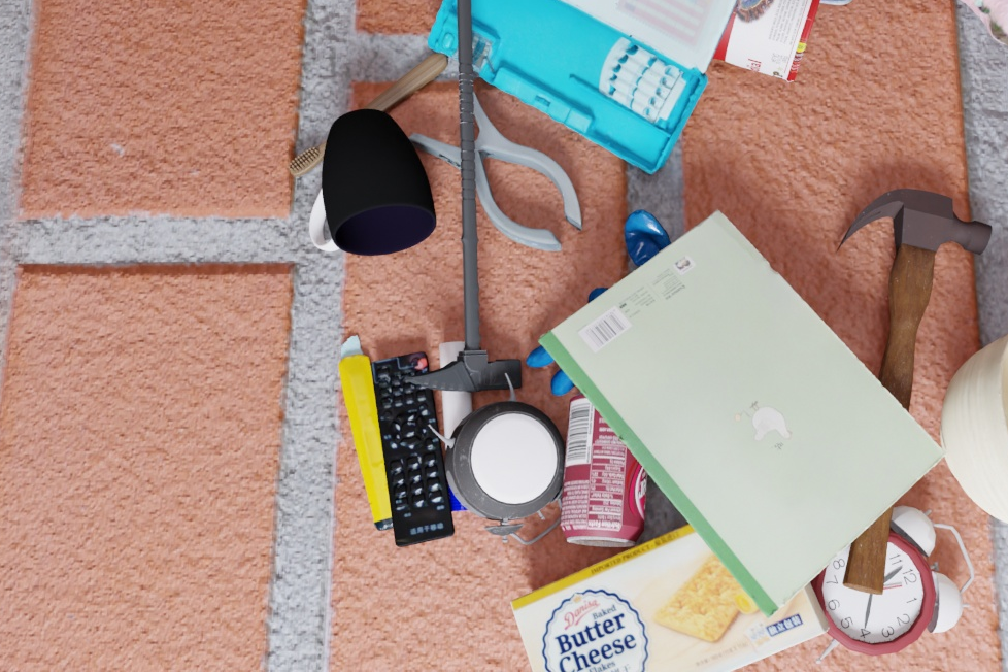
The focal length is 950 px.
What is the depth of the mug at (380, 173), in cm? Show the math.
Opposite edges: (372, 108), (372, 256)
True size across the view ≈ 12.1 cm
Size in the image = 256 - 108 = 148 px
Depth = focal length * true size / size in the image = 950 * 12.1 / 148 = 77.7 cm
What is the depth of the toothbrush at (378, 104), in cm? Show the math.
Opposite edges: (291, 173), (446, 56)
True size across the view ≈ 16.7 cm
Size in the image = sqrt((446 - 291)^2 + (173 - 56)^2) = 194 px
Depth = focal length * true size / size in the image = 950 * 16.7 / 194 = 81.8 cm
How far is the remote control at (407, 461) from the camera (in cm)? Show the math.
Opposite edges: (400, 356), (425, 542)
True size across the view ≈ 14.9 cm
Size in the image = sqrt((425 - 400)^2 + (542 - 356)^2) = 188 px
Depth = focal length * true size / size in the image = 950 * 14.9 / 188 = 75.3 cm
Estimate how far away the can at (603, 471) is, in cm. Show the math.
Opposite edges: (586, 398), (573, 544)
True size across the view ≈ 11.2 cm
Size in the image = sqrt((586 - 573)^2 + (544 - 398)^2) = 147 px
Depth = focal length * true size / size in the image = 950 * 11.2 / 147 = 72.4 cm
